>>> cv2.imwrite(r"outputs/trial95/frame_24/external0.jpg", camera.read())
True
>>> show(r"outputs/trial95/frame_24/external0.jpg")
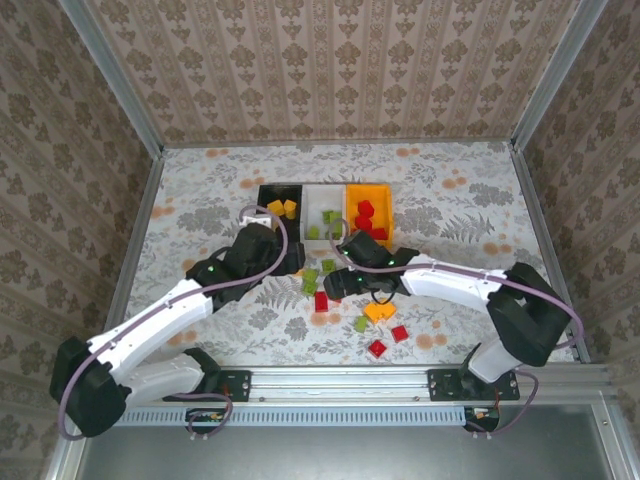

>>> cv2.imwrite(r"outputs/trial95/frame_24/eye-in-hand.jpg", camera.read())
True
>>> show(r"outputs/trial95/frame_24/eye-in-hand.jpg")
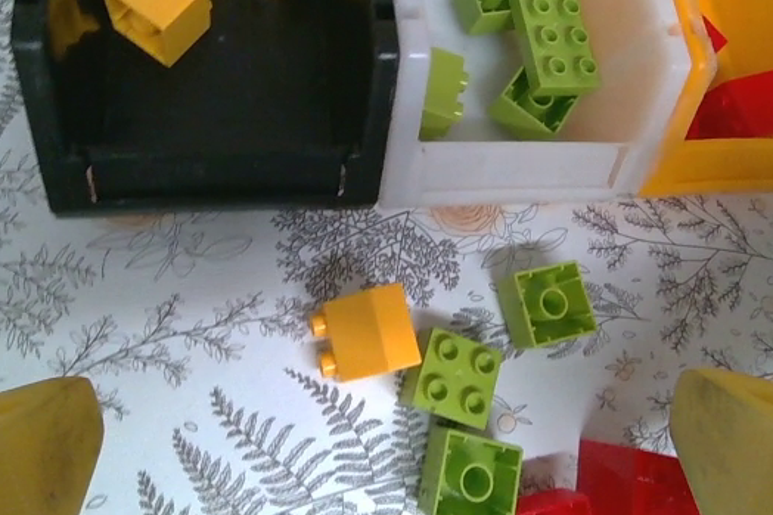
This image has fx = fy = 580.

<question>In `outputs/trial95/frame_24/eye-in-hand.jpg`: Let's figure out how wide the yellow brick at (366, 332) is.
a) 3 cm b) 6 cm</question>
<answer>a</answer>
